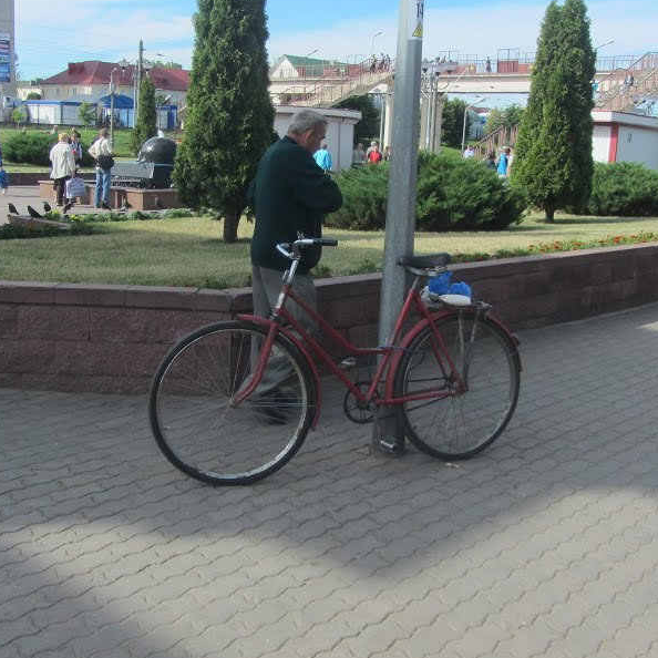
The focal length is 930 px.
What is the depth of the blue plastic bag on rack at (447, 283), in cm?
490.6
